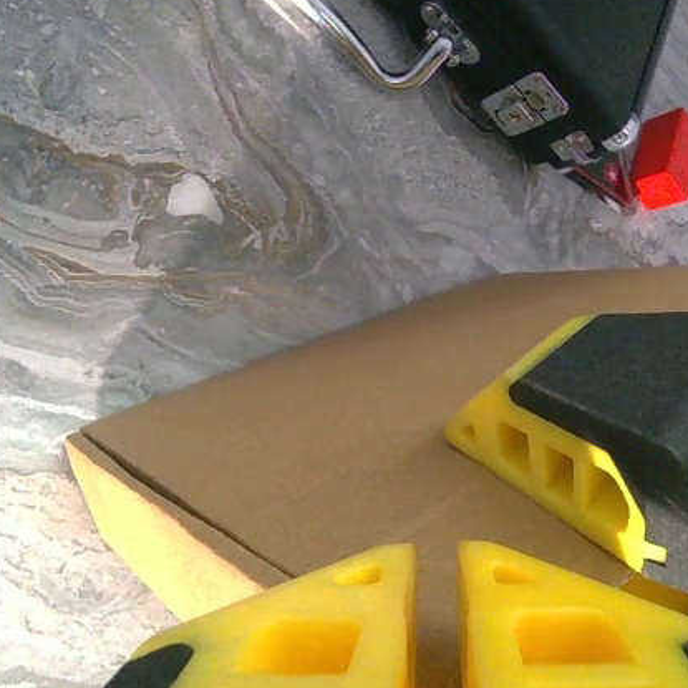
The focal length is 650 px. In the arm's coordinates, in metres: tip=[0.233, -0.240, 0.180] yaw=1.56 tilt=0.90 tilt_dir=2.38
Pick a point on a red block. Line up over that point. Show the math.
Red block: at (672, 138)
Where the gripper would land: (280, 541)
Error right in the image ≈ 0.318 m
Error up in the image ≈ 0.215 m
Image right, in the arm's axes = (cos(yaw), sin(yaw)) = (cos(1.56), sin(1.56)) = (0.011, 1.000)
Image up, in the arm's axes = (-sin(yaw), cos(yaw)) = (-1.000, 0.011)
Move = error right * image right + error up * image up = 0.318 * (0.011, 1.000) + 0.215 * (-1.000, 0.011) = (-0.212, 0.320) m
New position = tip + move = (0.233, -0.240) + (-0.212, 0.320) = (0.021, 0.080) m
Length of the move = sqrt((-0.212)^2 + 0.320^2) = 0.384 m
Lined up before moving (within 0.02 m)? 0.384 >= 0.02, so no
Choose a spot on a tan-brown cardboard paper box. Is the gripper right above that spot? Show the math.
Tan-brown cardboard paper box: at (304, 458)
Where the gripper would land: (280, 541)
Error right in the image ≈ 0.021 m
Error up in the image ≈ 0.015 m
Image right, in the arm's axes = (cos(yaw), sin(yaw)) = (cos(1.56), sin(1.56)) = (0.011, 1.000)
Image up, in the arm's axes = (-sin(yaw), cos(yaw)) = (-1.000, 0.011)
Move = error right * image right + error up * image up = 0.021 * (0.011, 1.000) + 0.015 * (-1.000, 0.011) = (-0.015, 0.021) m
New position = tip + move = (0.233, -0.240) + (-0.015, 0.021) = (0.218, -0.219) m
Length of the move = sqrt((-0.015)^2 + 0.021^2) = 0.026 m
Lined up (within 0.02 m)? 0.026 >= 0.02, so no
